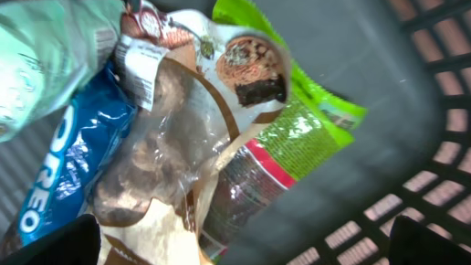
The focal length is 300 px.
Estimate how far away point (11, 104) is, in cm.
16.6
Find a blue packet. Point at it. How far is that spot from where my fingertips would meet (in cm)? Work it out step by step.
Where the fingertips would meet: at (237, 232), depth: about 9.5 cm
Blue packet: at (91, 131), depth: about 18.2 cm
Forward = object depth - fingertip depth = 18.2 - 9.5 = 8.7 cm
Right of the fingertips: about -9.1 cm
Down from the fingertips: about -3.2 cm
Total distance = sqrt(forward^2 + right^2 + down^2) = sqrt(8.7^2 + (-9.1)^2 + (-3.2)^2) = 13.0 cm
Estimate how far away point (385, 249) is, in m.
0.187
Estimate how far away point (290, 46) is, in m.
0.230
